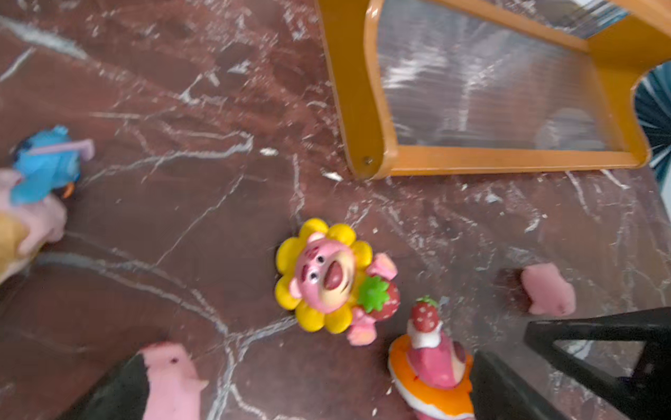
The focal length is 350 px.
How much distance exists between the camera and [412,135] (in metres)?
0.301

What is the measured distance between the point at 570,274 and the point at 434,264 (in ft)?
0.659

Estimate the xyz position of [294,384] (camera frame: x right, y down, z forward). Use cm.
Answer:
(-2.3, 8.8, 20.5)

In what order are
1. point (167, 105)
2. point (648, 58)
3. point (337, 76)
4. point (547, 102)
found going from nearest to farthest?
point (167, 105)
point (337, 76)
point (547, 102)
point (648, 58)

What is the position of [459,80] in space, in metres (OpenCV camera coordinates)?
(0.126, -0.125, 0.362)

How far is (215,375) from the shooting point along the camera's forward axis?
0.596 ft

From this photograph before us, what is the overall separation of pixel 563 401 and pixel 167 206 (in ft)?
1.161

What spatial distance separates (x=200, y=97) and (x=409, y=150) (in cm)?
15.2

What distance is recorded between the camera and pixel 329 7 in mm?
263

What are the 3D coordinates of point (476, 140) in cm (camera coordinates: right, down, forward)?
(13.6, -6.5, 35.2)

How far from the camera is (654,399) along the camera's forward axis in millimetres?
229

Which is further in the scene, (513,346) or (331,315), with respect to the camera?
(513,346)

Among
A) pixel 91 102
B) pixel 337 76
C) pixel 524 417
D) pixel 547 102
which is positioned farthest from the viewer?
pixel 547 102

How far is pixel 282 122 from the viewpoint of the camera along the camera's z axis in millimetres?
235

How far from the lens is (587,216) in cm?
45.5

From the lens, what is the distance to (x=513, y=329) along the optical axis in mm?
322

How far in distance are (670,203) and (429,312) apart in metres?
0.663

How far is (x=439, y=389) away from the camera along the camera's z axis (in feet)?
0.702

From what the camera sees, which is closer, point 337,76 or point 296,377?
point 296,377

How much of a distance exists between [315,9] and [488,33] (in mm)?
241

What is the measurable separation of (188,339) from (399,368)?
0.402 ft

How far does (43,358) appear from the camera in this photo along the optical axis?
0.144m

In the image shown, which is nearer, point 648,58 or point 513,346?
point 513,346
